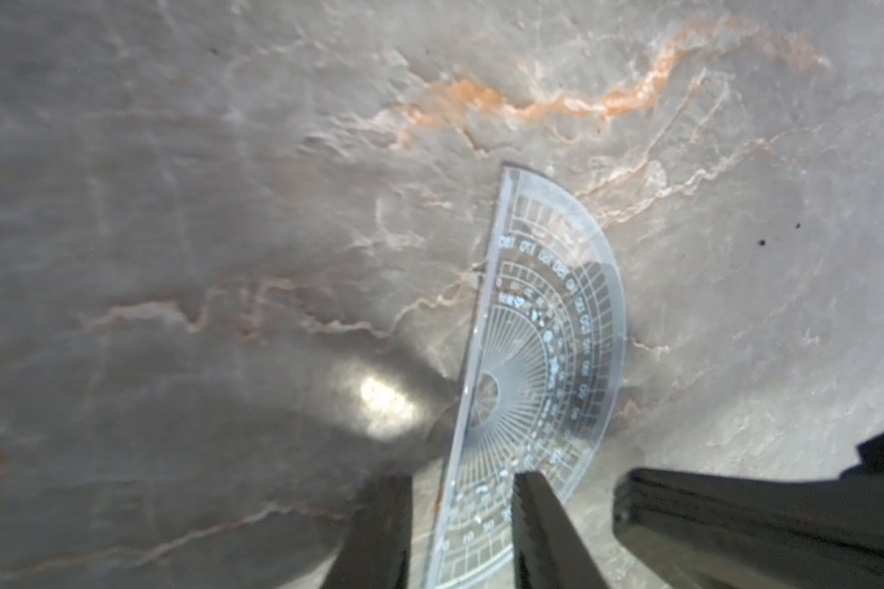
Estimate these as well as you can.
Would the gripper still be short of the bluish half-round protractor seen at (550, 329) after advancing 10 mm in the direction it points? yes
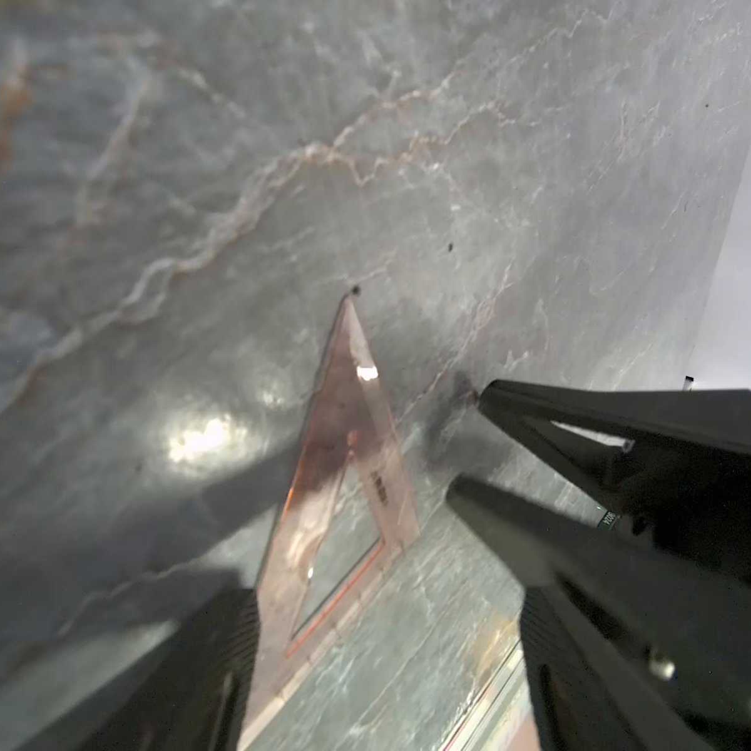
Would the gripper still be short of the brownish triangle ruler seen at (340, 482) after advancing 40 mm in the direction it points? no
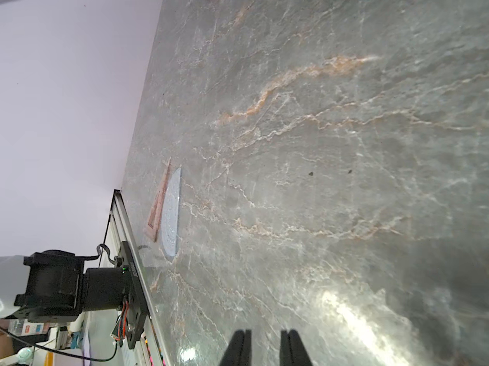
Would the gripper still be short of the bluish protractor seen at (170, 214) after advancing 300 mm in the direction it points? no
